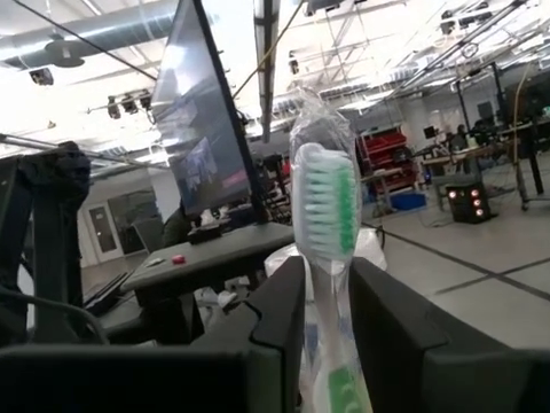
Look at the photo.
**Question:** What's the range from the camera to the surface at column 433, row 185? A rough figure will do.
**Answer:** 5.3m

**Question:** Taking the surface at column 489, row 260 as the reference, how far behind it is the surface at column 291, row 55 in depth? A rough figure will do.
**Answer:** 2.0m

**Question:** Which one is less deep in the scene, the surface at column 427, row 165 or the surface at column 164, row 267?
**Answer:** The surface at column 164, row 267

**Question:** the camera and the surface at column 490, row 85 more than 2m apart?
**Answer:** Yes

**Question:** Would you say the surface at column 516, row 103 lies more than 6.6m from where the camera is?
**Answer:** No

